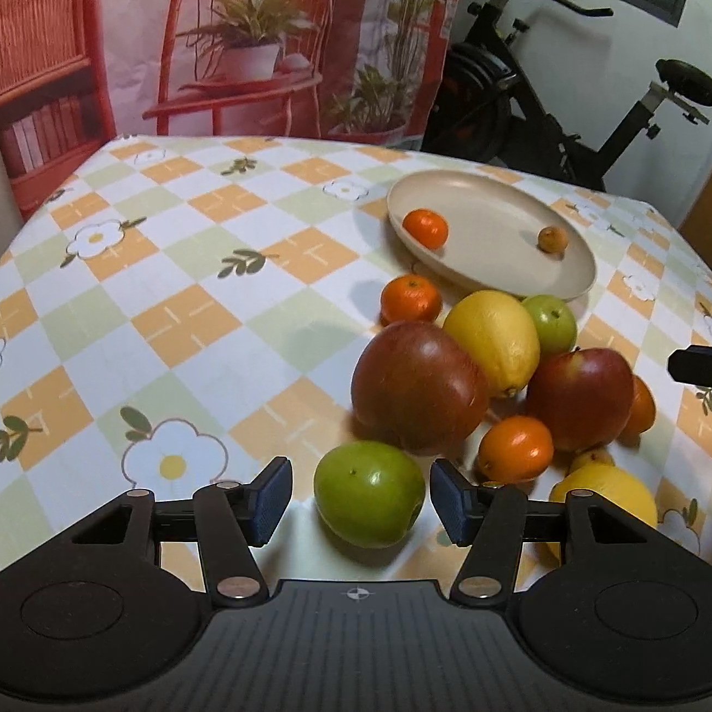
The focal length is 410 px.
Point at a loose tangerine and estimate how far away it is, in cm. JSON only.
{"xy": [411, 299], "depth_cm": 24.6}
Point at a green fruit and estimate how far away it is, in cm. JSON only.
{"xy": [370, 493], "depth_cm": 15.4}
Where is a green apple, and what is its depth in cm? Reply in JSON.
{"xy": [551, 325], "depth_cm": 23.7}
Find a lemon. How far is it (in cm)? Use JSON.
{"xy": [493, 340], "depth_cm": 20.9}
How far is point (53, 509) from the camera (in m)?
0.162
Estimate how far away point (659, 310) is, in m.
0.341
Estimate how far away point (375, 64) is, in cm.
89.7
